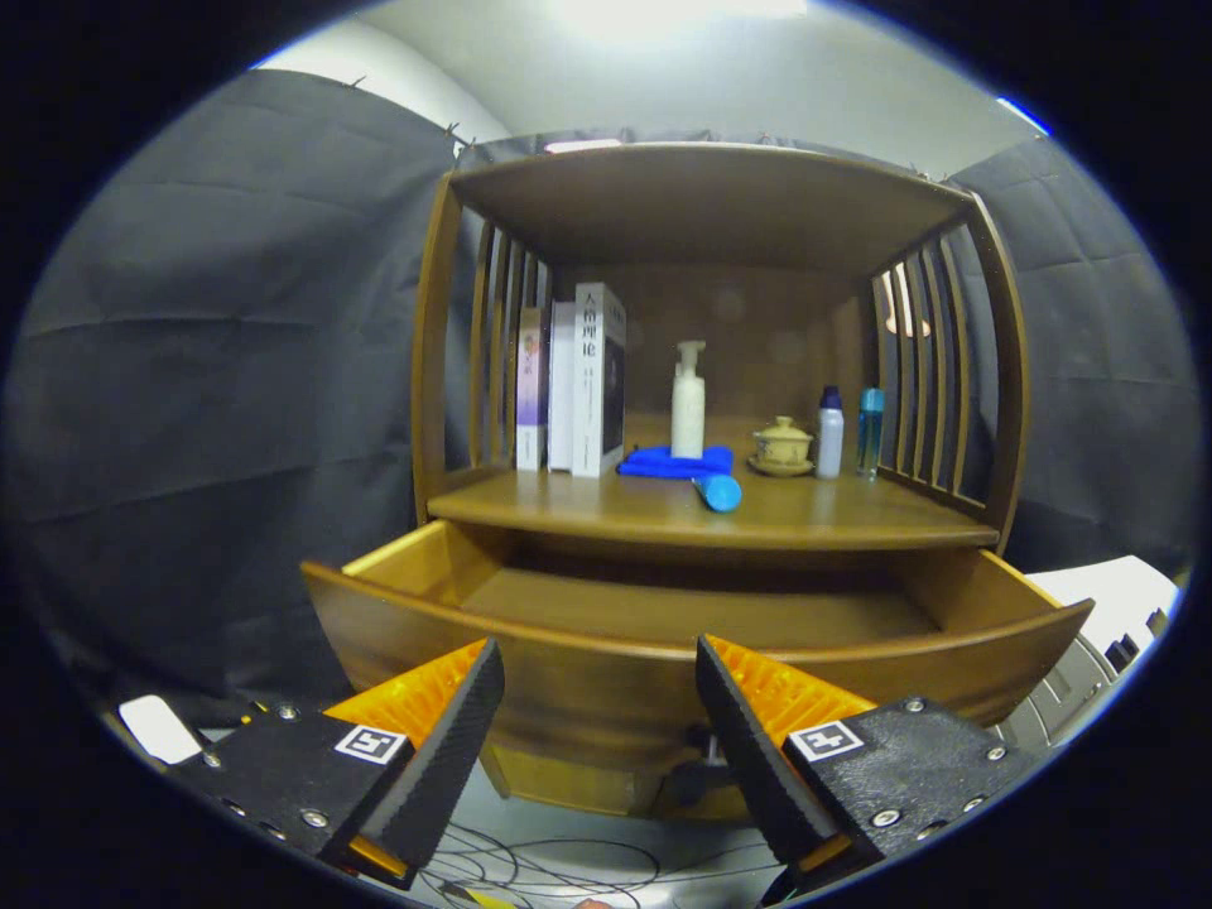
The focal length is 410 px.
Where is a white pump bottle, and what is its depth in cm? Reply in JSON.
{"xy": [688, 405], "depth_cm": 53.1}
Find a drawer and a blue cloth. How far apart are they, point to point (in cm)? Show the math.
Drawer: at (907, 623), depth ≈ 29.7 cm
Blue cloth: at (649, 462), depth ≈ 51.8 cm
Gap across the image ≈ 30.5 cm
Depth gap = 51.8 - 29.7 = 22.1 cm
Straight-line distance = √(gap across the image² + depth gap²) = √(30.5² + 22.1²) = 37.7 cm
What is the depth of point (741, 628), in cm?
33.8
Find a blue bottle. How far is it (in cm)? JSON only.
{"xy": [873, 393], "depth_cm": 47.4}
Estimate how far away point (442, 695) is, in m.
0.102
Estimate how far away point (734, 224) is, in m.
0.415
